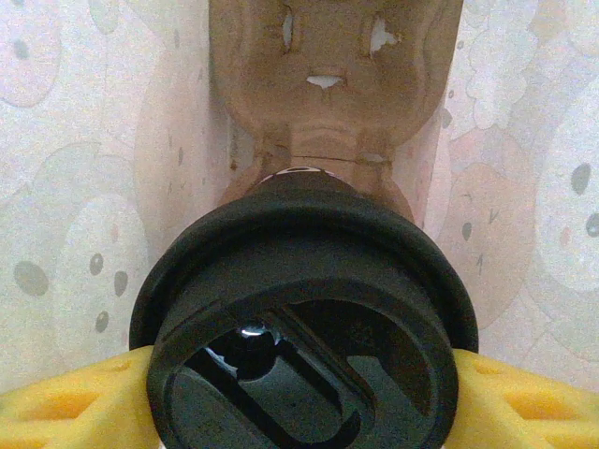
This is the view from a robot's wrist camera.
Pixel [393, 339] sits 7.4 cm from the camera.
By my estimate, pixel [273, 351] is 7.5 cm from the camera.
Taking depth into account, pixel [273, 351] and pixel [345, 277] are 2.2 cm apart.
In camera coordinates, pixel [313, 69] has a depth of 16.8 cm.
